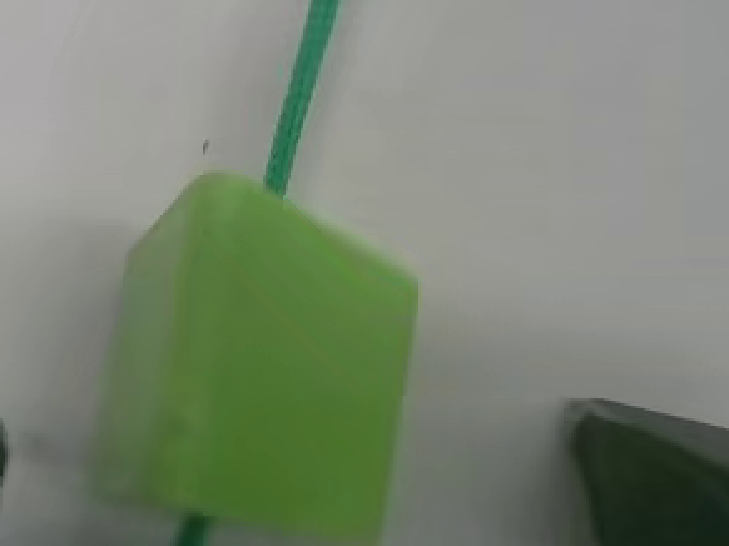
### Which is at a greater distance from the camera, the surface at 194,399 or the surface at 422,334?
the surface at 422,334

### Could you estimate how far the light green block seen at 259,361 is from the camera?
8.3cm

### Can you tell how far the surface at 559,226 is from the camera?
10.6cm

